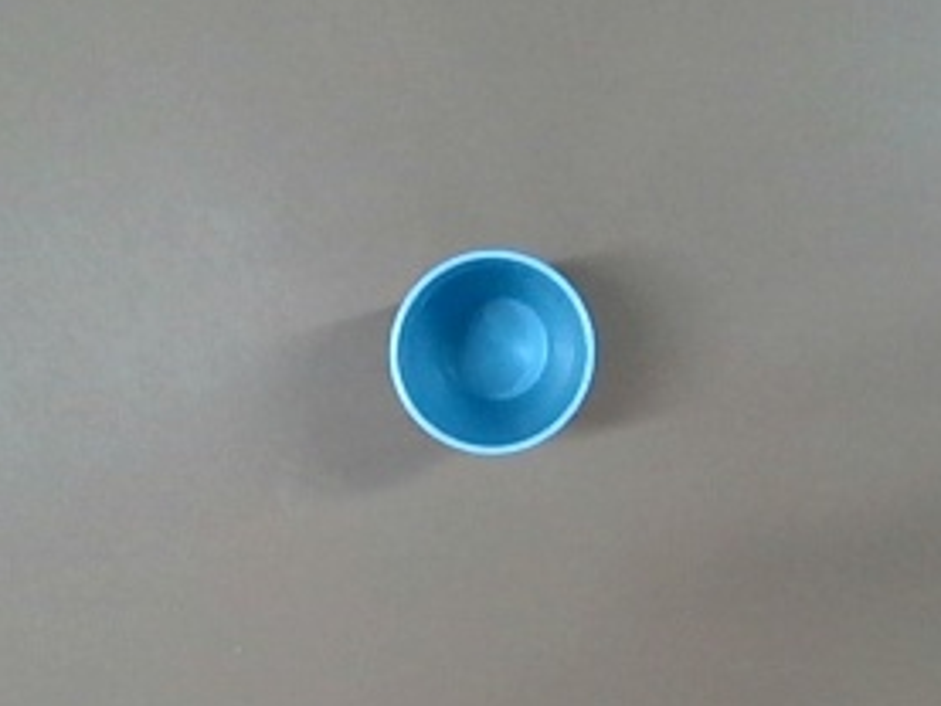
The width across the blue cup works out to nine centimetres.
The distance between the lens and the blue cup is sixty centimetres.
